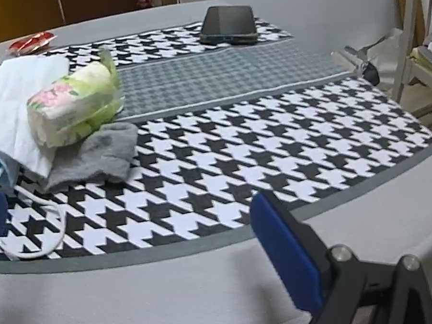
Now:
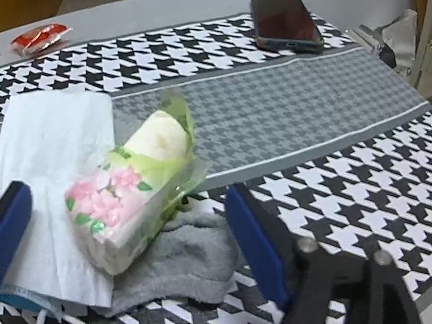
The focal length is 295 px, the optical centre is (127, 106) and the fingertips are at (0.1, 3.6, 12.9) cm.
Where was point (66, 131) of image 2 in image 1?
[34, 77]
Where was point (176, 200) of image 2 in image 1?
[100, 113]
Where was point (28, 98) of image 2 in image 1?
[11, 62]
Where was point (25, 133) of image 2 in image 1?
[7, 80]
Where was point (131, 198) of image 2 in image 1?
[64, 96]
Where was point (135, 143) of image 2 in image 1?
[74, 75]
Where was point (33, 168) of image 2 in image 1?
[10, 96]
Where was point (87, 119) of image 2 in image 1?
[49, 71]
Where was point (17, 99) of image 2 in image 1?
[4, 64]
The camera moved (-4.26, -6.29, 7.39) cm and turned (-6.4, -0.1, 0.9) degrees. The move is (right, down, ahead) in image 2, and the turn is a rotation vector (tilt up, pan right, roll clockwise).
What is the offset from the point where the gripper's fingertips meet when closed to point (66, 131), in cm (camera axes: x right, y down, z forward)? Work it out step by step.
Same point in image 1: (34, 77)
Lens distortion: small
Corrected for the turn = (34, 77) rotated by (6.4, 0.1, -0.9) degrees = (32, 45)
Shift in y = 45 - 131 = -86 px
Pixels from centre = 45 - 106 = -61 px
Depth = (focal length · move down - pixels from centre · move ahead) / shift = (295 · (-6.29) - (-61) · 7.39) / (-86) = (-1855.55 - (-450.79)) / (-86) = -1404.76 / (-86) = 16.3 cm
Right of the camera = (x - centre x) · depth / focal length = (66 - 127) · 16.3 / 295 = -3.4 cm
Down from the camera = (y - centre y) · depth / focal length = (131 - 106) · 16.3 / 295 = 1.4 cm
From the fingertips = (right, down, depth) - fingertips = (-3.4, 1.4, 16.3) - (0.1, 3.6, 12.9) = (-3.5, -2.2, 3.4) cm
Between the fingers? no
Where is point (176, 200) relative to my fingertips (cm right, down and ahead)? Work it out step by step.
Same point in image 1: (100, 113)
Lens distortion: small
Corrected for the turn = (100, 113) rotated by (6.4, 0.1, -0.9) degrees = (100, 80)
Shift in y = 80 - 200 = -120 px
Pixels from centre = 80 - 106 = -26 px
Depth = (focal length · move down - pixels from centre · move ahead) / shift = (295 · (-6.29) - (-26) · 7.39) / (-120) = (-1855.55 - (-192.14)) / (-120) = -1663.41 / (-120) = 13.9 cm
Right of the camera ≈ 2.4 cm
Down from the camera ≈ 4.6 cm
From the fingertips = (right, down, depth) - fingertips = (2.4, 4.6, 13.9) - (0.1, 3.6, 12.9) = (2.3, 1.0, 1.0) cm
Between the fingers? maybe
